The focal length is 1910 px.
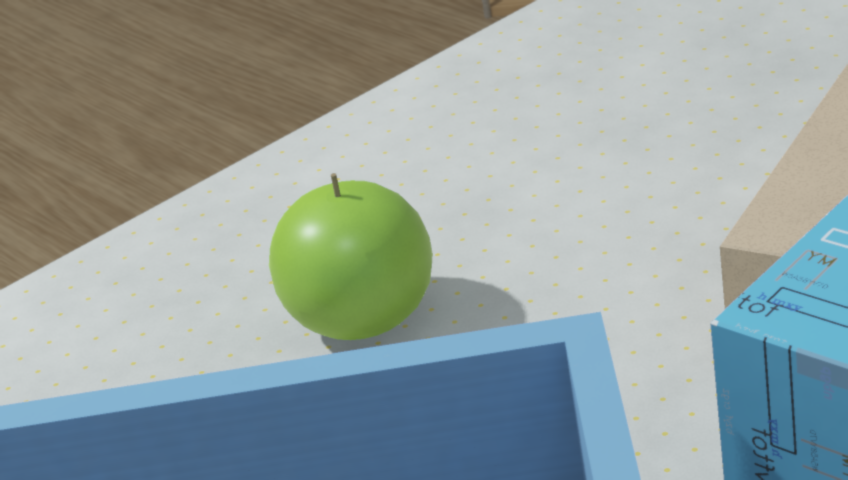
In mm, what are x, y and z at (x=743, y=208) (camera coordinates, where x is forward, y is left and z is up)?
(835, -140, 14)

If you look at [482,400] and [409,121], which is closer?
[482,400]

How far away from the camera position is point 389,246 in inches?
29.96

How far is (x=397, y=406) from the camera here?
49.1 centimetres

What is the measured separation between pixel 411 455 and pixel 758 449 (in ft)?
0.295

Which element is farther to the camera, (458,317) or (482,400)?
(458,317)

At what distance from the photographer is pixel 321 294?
0.761m

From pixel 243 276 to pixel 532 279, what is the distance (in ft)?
0.433

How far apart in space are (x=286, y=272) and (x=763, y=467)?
0.312m

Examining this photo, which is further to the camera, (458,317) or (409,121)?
(409,121)

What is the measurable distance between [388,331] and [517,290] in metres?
0.058

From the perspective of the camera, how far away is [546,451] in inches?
19.73

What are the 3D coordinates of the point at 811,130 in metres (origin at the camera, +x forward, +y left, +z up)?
(0.762, -0.155, 0.044)

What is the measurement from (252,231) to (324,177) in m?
0.052

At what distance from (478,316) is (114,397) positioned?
321mm

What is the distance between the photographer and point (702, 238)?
82.0 cm

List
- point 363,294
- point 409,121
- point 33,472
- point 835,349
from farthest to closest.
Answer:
point 409,121
point 363,294
point 33,472
point 835,349

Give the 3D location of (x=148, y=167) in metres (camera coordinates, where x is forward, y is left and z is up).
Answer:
(2.241, 0.324, 0.085)

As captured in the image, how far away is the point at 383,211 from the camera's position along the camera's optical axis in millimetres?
767

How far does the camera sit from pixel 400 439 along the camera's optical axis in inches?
19.54

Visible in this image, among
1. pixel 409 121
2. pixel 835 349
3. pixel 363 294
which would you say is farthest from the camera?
pixel 409 121

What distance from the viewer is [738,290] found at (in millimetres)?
711

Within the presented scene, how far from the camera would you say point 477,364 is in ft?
1.591
